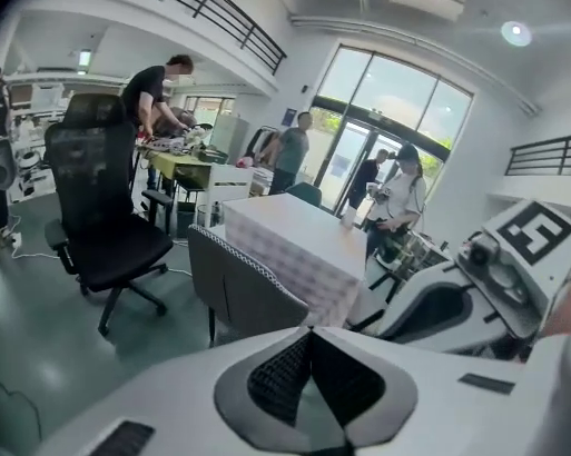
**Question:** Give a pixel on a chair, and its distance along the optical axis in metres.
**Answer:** [246, 290], 0.4 meters

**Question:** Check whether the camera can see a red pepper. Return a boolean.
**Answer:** False

